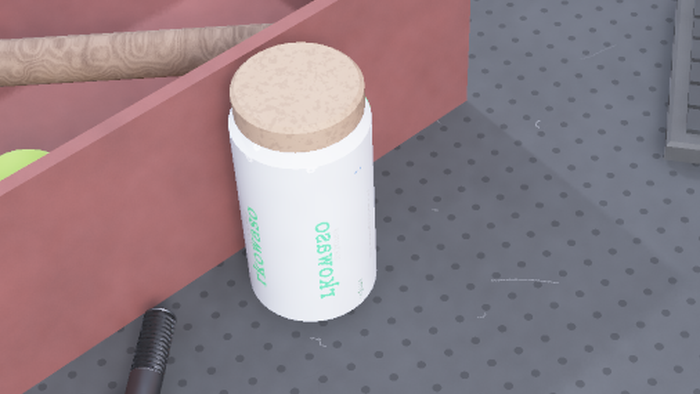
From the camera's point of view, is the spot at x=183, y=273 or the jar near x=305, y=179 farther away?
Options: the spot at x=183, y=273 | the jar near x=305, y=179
the spot at x=183, y=273

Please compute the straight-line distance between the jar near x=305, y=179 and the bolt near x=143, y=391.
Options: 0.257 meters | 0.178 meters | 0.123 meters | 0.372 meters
0.123 meters

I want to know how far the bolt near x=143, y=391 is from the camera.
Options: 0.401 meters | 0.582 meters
0.582 meters

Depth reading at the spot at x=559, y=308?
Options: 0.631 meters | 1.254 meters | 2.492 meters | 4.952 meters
0.631 meters

